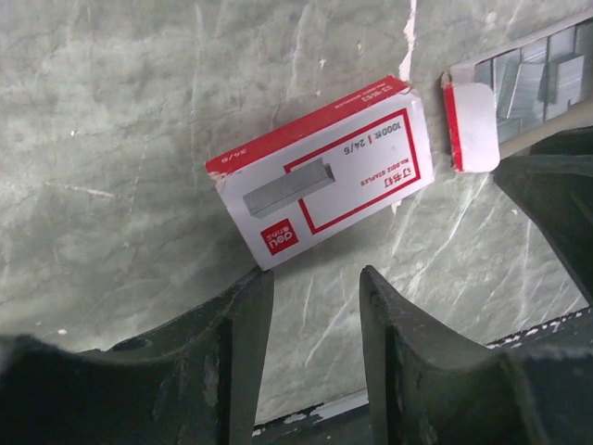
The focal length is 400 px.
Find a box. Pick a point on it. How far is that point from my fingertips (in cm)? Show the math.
Where the fingertips would meet: at (314, 272), depth ≈ 14.9 cm
Box: at (341, 162), depth ≈ 12.6 cm
Forward = object depth - fingertip depth = 12.6 - 14.9 = -2.3 cm
Right of the fingertips ≈ 0.9 cm
Down from the fingertips ≈ -3.7 cm
Total distance = √(forward² + right² + down²) = √((-2.3)² + 0.9² + (-3.7)²) = 4.4 cm
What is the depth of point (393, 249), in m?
0.174
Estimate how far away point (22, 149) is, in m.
0.104
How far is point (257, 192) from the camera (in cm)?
11.9
